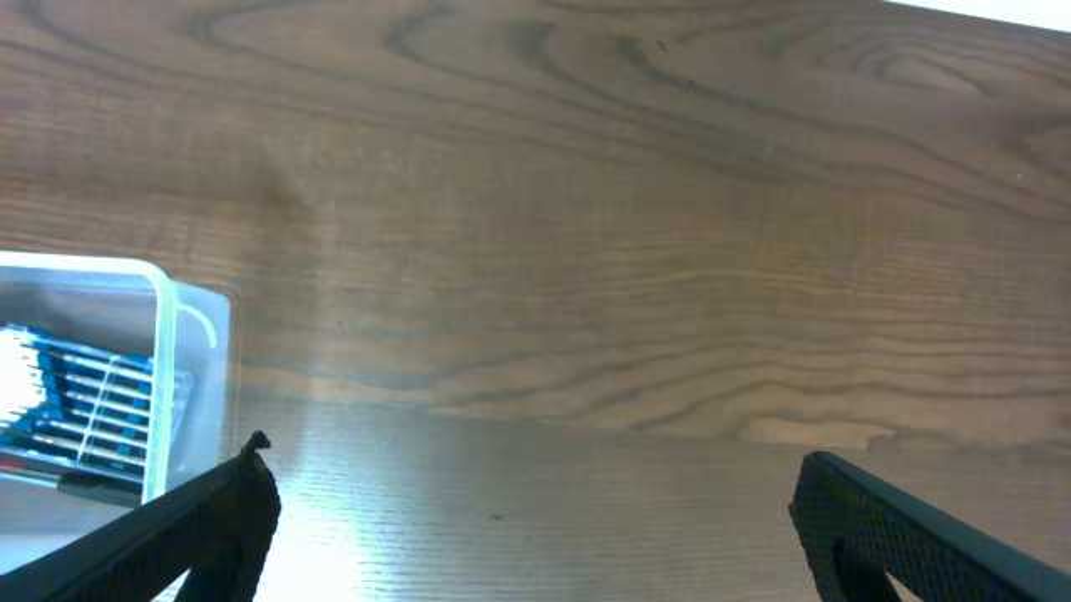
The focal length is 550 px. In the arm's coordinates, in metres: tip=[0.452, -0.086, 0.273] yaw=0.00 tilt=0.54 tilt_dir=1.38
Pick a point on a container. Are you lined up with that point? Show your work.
Container: at (106, 301)
Going straight down, the gripper lands at: (485, 390)
Error right in the image ≈ -0.248 m
Error up in the image ≈ 0.057 m
Image right, in the arm's axes = (cos(yaw), sin(yaw)) = (cos(0.00), sin(0.00)) = (1.000, 0.000)
Image up, in the arm's axes = (-sin(yaw), cos(yaw)) = (0.000, 1.000)
Move = error right × image right + error up × image up = -0.248 × (1.000, 0.000) + 0.057 × (0.000, 1.000) = (-0.248, 0.057) m
New position = tip + move = (0.452, -0.086) + (-0.248, 0.057) = (0.204, -0.029) m
Distance to move = √((-0.248)² + 0.057²) = 0.254 m
Lined up (within 0.02 m)? 0.254 ≥ 0.02, so no
